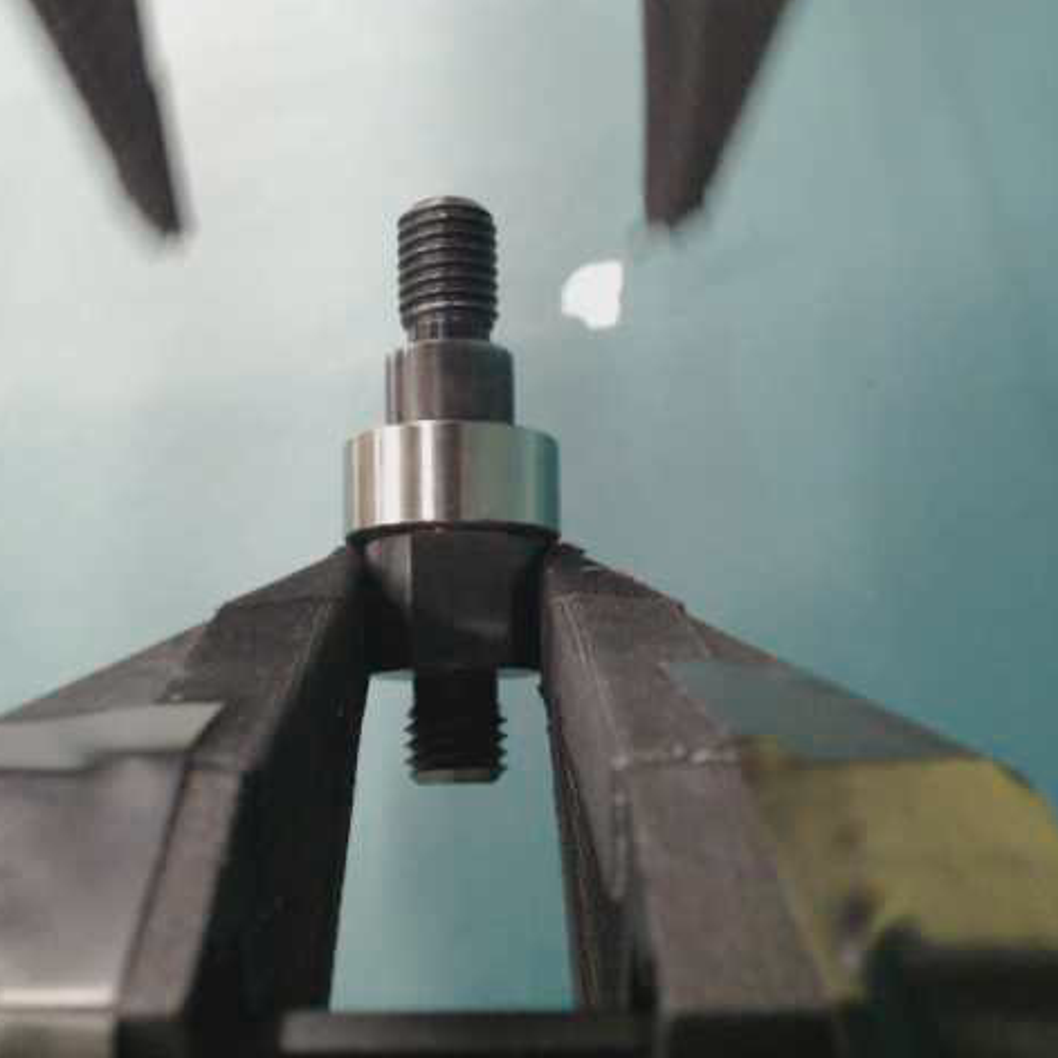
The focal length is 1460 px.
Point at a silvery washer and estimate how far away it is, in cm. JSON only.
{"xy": [448, 481], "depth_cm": 15.5}
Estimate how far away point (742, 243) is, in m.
0.272
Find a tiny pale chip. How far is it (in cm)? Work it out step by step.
Pixel: (596, 290)
Endpoints: (560, 294), (621, 294)
Span in pixels = 621 - 560 = 61 px
Actual span ≈ 1.1 cm
Depth = focal length * actual span / span in pixels = 1460 * 1.1 / 61 = 26.3 cm
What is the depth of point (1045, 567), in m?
0.237
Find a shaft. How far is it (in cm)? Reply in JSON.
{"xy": [448, 275], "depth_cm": 16.2}
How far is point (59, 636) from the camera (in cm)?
25.1
